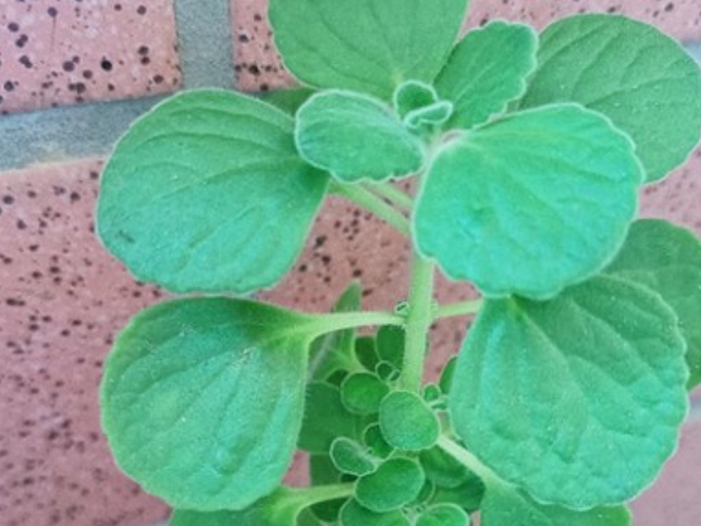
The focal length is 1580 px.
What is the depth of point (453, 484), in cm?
32.8
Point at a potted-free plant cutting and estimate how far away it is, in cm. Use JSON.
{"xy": [356, 385], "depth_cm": 31.4}
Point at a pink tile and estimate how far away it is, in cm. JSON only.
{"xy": [43, 365], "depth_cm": 38.5}
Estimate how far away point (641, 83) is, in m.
0.293
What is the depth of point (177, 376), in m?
0.294
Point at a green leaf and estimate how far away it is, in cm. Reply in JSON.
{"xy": [573, 392], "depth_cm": 28.2}
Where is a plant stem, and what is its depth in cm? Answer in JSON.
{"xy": [418, 320], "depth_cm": 29.9}
